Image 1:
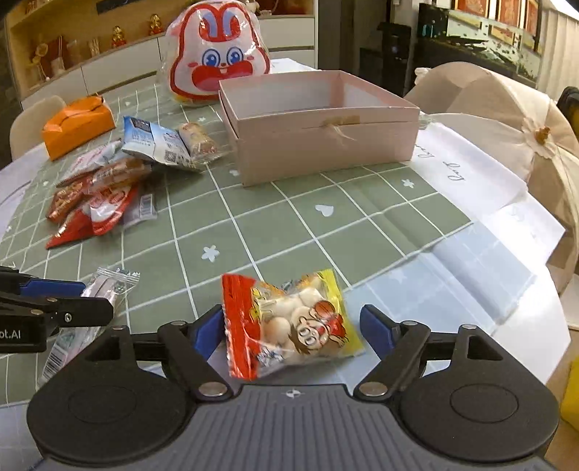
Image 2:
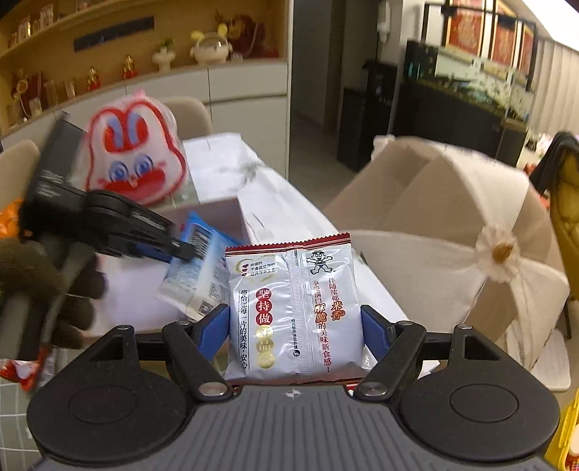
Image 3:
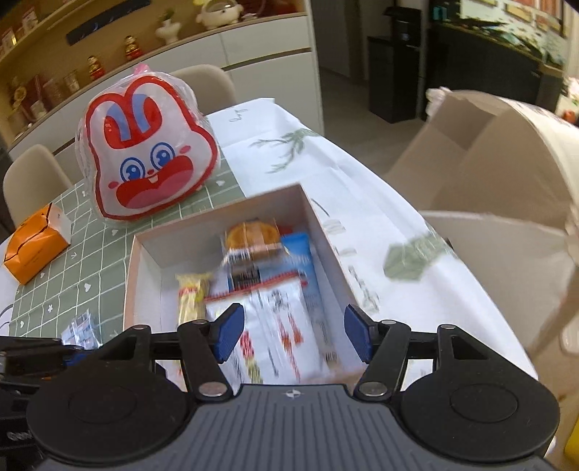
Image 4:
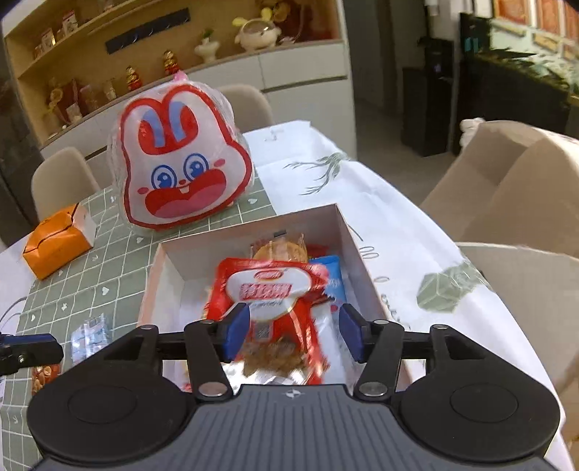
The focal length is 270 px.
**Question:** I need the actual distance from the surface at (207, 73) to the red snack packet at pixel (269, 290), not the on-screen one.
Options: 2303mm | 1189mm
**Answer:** 1189mm

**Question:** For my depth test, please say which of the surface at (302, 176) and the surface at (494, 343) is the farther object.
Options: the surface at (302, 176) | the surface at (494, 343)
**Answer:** the surface at (302, 176)

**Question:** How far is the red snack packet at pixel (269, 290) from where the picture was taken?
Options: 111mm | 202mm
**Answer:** 202mm

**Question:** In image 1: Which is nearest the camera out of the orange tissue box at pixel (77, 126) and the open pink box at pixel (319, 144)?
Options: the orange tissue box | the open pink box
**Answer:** the open pink box

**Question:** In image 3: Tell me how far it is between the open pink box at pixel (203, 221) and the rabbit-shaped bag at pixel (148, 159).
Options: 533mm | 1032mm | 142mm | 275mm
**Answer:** 142mm

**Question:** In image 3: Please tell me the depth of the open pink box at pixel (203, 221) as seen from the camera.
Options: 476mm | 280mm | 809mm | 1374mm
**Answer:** 280mm

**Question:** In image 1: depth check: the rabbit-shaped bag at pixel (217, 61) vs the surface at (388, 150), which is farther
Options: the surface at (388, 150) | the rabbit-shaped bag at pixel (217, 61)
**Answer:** the rabbit-shaped bag at pixel (217, 61)

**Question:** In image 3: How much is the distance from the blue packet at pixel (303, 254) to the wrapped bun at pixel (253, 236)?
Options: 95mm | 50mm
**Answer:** 50mm

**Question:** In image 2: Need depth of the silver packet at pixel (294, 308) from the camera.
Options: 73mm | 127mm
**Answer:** 127mm

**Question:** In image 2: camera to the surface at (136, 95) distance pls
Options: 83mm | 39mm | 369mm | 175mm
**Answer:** 369mm

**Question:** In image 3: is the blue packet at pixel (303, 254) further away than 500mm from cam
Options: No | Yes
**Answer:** No

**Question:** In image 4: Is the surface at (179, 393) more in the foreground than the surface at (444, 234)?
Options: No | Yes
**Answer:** Yes

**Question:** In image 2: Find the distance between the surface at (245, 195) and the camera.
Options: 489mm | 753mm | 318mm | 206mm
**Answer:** 489mm

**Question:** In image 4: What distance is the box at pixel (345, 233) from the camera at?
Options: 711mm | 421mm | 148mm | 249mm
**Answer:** 249mm

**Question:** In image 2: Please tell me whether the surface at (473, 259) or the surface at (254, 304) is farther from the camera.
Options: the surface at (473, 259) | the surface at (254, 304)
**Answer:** the surface at (473, 259)

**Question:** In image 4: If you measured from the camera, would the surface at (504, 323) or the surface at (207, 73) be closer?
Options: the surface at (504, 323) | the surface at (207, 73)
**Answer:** the surface at (504, 323)

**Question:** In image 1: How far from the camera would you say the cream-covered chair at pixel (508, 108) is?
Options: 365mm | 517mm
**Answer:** 365mm

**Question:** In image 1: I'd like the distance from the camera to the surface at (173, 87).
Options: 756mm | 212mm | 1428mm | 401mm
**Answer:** 401mm

